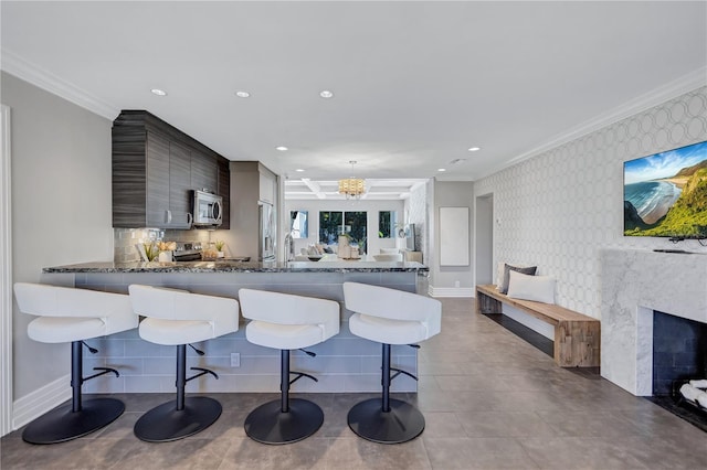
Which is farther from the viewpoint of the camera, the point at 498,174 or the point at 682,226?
the point at 498,174

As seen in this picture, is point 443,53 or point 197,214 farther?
point 197,214

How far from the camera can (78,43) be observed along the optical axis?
196 centimetres

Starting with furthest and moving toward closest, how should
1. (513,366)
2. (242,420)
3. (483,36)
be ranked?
(513,366) > (242,420) > (483,36)

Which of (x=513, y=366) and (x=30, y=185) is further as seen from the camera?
(x=513, y=366)

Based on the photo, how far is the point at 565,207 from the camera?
3.89 meters

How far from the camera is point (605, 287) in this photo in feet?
9.84

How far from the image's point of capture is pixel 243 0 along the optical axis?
1608mm

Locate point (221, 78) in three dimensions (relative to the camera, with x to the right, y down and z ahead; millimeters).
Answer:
(-978, -1159, 2420)

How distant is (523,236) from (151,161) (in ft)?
16.1

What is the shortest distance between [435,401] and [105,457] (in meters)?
2.23

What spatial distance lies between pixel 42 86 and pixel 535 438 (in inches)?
166

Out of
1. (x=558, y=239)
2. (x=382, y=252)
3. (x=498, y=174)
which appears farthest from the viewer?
(x=382, y=252)

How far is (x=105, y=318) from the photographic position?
2.28 metres

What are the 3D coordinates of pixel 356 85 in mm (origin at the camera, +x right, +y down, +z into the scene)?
(21, -1153, 2516)

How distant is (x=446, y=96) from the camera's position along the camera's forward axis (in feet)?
8.89

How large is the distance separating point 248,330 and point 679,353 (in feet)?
11.3

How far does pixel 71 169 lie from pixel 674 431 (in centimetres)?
485

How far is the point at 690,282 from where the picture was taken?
228 centimetres

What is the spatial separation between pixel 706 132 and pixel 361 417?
3192 mm

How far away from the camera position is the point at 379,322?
7.47 ft

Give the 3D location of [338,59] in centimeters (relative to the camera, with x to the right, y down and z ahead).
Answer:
(-10, -115, 214)

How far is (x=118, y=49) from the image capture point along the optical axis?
79.4 inches
